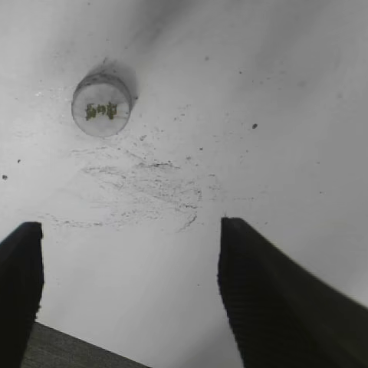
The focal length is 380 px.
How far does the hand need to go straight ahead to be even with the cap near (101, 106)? about 0.079 m
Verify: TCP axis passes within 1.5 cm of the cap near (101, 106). nope
